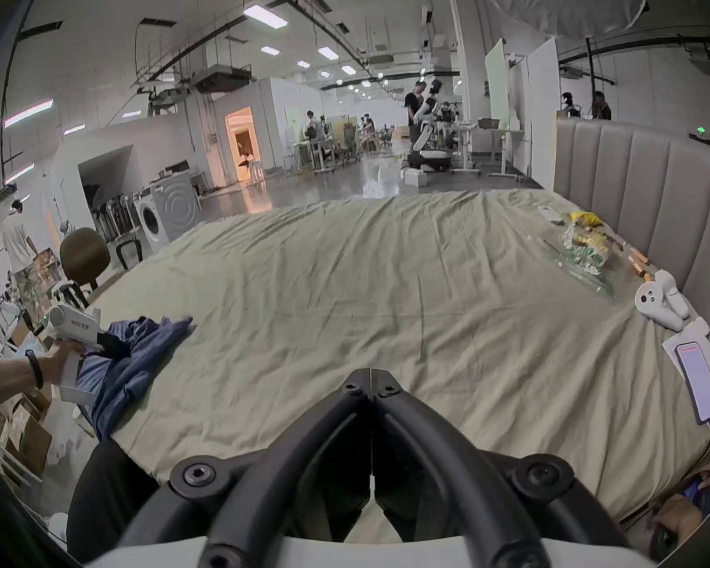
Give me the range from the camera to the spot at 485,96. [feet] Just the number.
11.3

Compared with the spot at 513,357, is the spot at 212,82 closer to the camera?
no

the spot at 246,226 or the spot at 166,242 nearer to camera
spot at 246,226

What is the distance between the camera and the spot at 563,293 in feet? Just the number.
1.2

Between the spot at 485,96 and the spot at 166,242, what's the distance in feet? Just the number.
18.6

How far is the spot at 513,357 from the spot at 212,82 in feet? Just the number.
22.8

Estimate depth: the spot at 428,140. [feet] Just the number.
10.6

